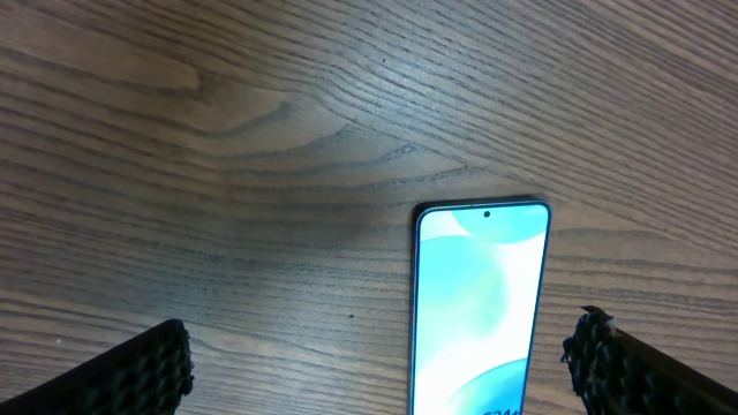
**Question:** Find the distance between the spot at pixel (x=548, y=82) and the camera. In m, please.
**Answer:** ~0.19m.

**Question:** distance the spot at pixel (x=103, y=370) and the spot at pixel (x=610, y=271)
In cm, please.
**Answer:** ~26cm.

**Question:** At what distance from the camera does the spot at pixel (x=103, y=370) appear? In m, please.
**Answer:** ~0.07m.

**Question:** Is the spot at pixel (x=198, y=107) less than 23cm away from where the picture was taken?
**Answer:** Yep.

